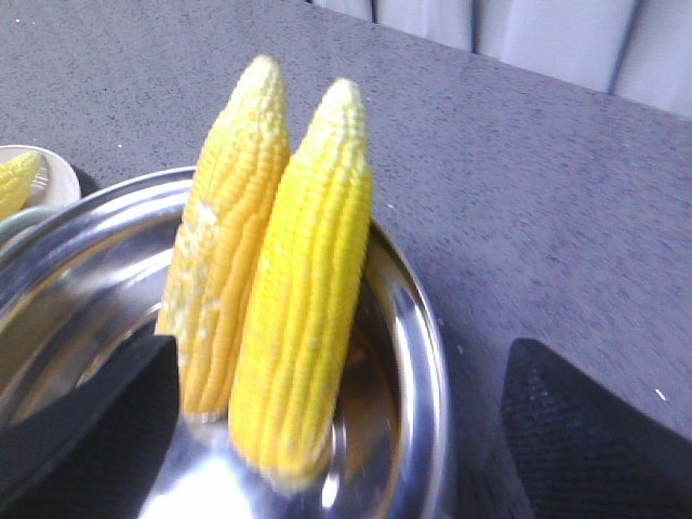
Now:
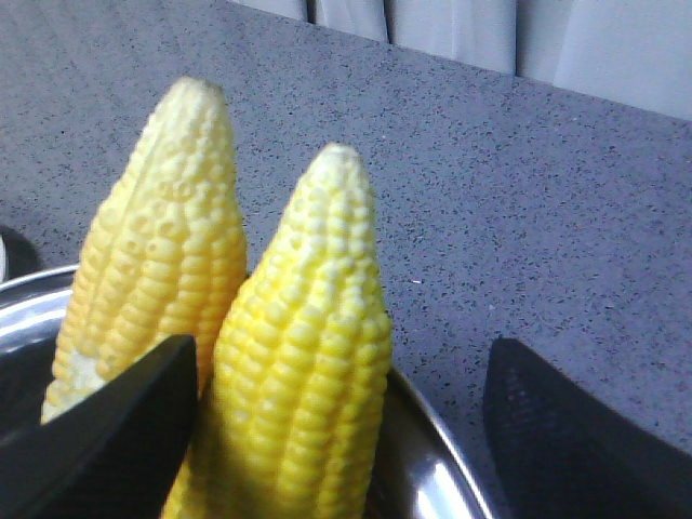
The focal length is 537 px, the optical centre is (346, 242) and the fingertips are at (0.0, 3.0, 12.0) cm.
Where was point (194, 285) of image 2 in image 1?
[264, 168]
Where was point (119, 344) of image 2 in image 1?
[225, 196]
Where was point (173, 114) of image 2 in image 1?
[256, 74]
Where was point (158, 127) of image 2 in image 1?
[248, 81]
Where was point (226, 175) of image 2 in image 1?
[281, 109]
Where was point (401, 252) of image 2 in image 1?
[380, 185]
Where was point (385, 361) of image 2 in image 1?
[368, 195]
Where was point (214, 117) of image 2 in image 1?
[277, 76]
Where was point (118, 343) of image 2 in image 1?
[225, 196]
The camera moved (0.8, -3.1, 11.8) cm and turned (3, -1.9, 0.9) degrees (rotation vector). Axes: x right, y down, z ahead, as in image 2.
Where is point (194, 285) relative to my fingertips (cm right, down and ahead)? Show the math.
In image 1: (264, 168)
Lens distortion: small
Without the rotation = (264, 168) rotated by (-3, 1.9, -0.9) degrees = (282, 198)
Parallax in x = 282 - 194 = 88 px
Pixels from centre = 282 - 346 = -64 px
Depth = (focal length * move right - pixels from centre * move ahead) / parallax = (537 * 0.8 - (-64) * 11.8) / 88 = (429.6 - (-755.2)) / 88 = 1184.8 / 88 = 13.5 cm
Right of the camera = (x - centre x) * depth / focal length = (194 - 346) * 13.5 / 537 = -3.8 cm
Down from the camera = (y - centre y) * depth / focal length = (285 - 242) * 13.5 / 537 = 1.1 cm
From the fingertips = (right, down, depth) - fingertips = (-3.8, 1.1, 13.5) - (0.0, 3.0, 12.0) = (-3.8, -1.9, 1.5) cm
Is that point where the fingertips would close? no
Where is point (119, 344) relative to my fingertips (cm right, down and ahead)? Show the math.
In image 1: (225, 196)
Lens distortion: small
Without the rotation = (225, 196) rotated by (-3, 1.9, -0.9) degrees = (243, 226)
Parallax in x = 243 - 119 = 124 px
Pixels from centre = 243 - 346 = -103 px
Depth = (focal length * move right - pixels from centre * move ahead) / parallax = (537 * 0.8 - (-103) * 11.8) / 124 = (429.6 - (-1215.4)) / 124 = 1645 / 124 = 13.3 cm
Right of the camera = (x - centre x) * depth / focal length = (119 - 346) * 13.3 / 537 = -5.6 cm
Down from the camera = (y - centre y) * depth / focal length = (344 - 242) * 13.3 / 537 = 2.5 cm
From the fingertips = (right, down, depth) - fingertips = (-5.6, 2.5, 13.3) - (0.0, 3.0, 12.0) = (-5.6, -0.5, 1.3) cm
Is that point where the fingertips would close? no
